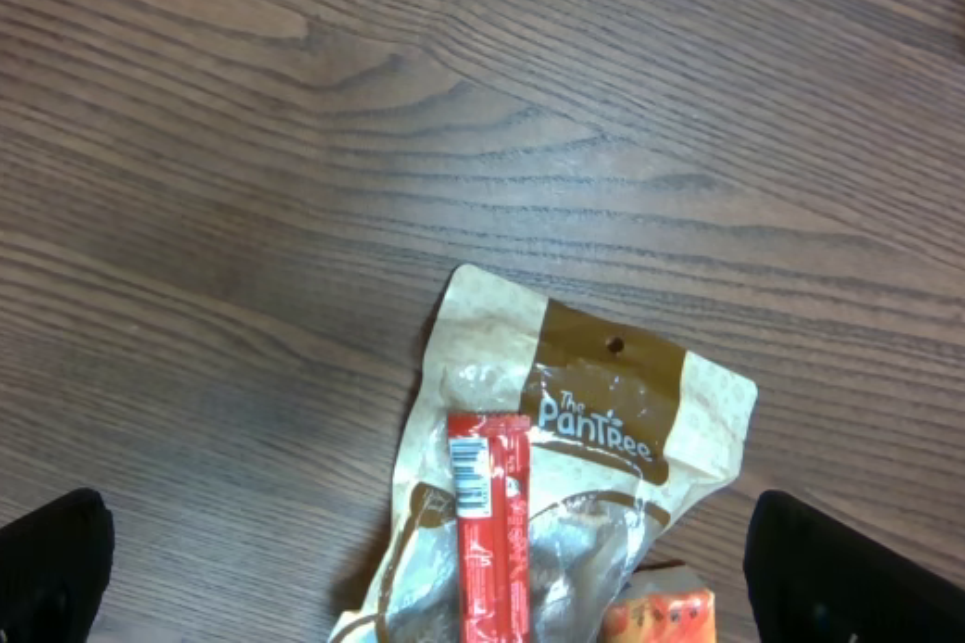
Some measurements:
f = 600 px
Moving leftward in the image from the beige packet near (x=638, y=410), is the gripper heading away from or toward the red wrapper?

Toward

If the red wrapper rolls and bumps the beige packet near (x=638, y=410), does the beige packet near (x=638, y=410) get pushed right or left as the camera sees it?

Right

